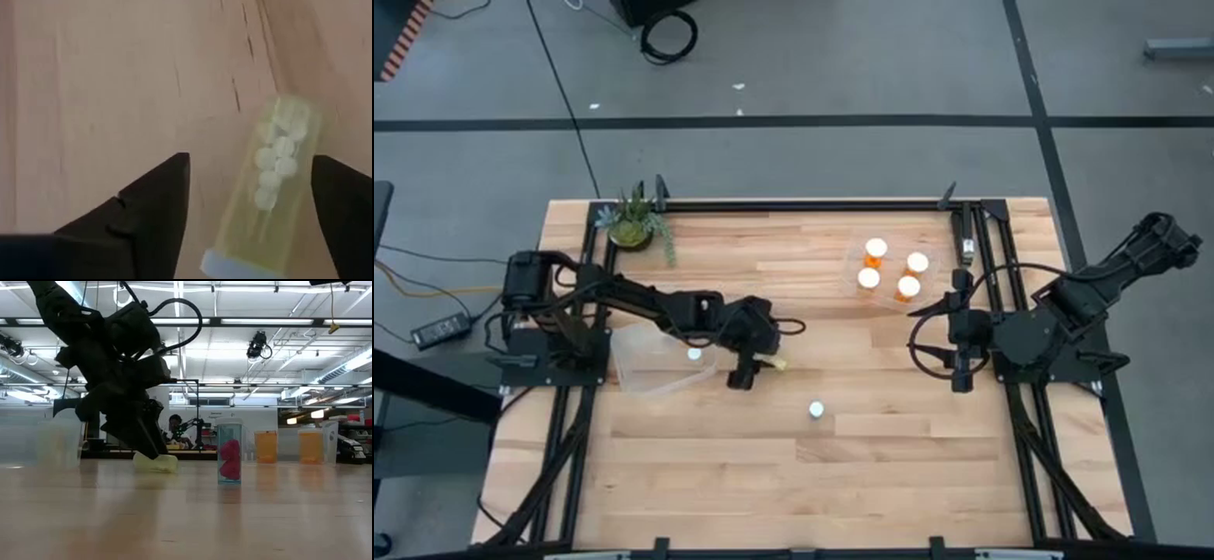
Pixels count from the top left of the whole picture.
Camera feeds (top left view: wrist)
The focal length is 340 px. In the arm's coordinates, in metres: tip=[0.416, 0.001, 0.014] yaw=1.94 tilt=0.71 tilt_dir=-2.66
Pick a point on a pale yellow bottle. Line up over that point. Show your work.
Pale yellow bottle: at (274, 191)
Where the gripper would land: (258, 183)
Offset right in the image ≈ 0.005 m
Offset up in the image ≈ -0.003 m
Image right, in the arm's axes = (cos(yaw), sin(yaw)) = (cos(1.94), sin(1.94)) = (-0.361, 0.933)
Image up, in the arm's axes = (-sin(yaw), cos(yaw)) = (-0.933, -0.361)
Move = offset right · image right + offset up · image up = 0.005 · (-0.361, 0.933) + (-0.003) · (-0.933, -0.361) = (0.001, 0.006) m
Goal = tip + move = (0.416, 0.001) + (0.001, 0.006) = (0.417, 0.007) m
Length of the move = √(0.001² + 0.006²) = 0.006 m
Lined up already (within 0.02 m)? 0.006 < 0.02, so yes
